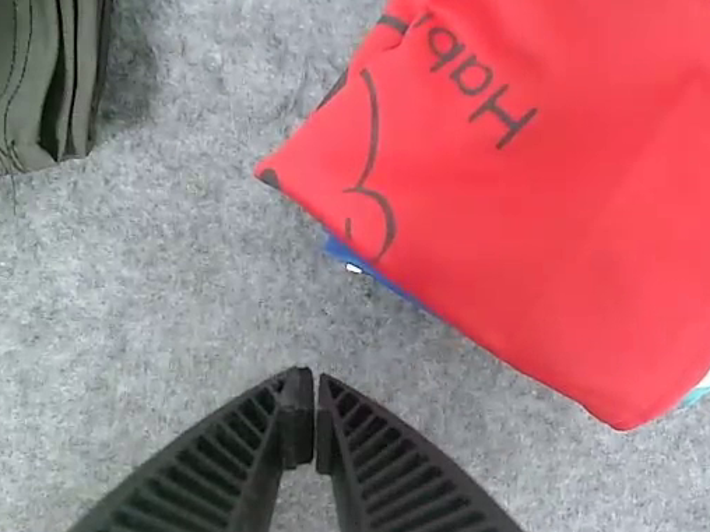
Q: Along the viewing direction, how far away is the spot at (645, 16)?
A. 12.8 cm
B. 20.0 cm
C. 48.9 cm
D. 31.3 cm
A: B.
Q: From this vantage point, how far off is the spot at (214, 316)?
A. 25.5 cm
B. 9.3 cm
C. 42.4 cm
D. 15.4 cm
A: A.
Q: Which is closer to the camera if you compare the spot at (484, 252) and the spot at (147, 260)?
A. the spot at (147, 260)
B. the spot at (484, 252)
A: B.
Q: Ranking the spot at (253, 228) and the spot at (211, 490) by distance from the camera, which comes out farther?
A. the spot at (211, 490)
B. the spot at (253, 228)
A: B.
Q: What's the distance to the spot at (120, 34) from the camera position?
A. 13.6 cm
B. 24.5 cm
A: B.
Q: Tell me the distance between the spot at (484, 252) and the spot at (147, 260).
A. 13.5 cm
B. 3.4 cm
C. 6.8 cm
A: A.
